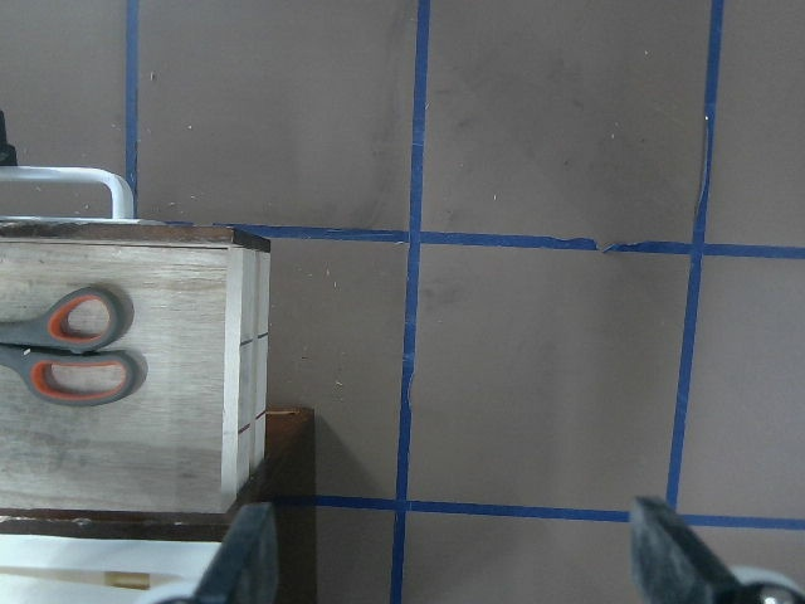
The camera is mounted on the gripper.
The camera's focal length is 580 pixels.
The Euclidean distance from the gripper fingertips to the white handle is 11.6 in.
To bring the fingertips to the scissors at 40,346, the gripper must move 10.0 in to the left, 0.3 in up and 8.7 in forward.
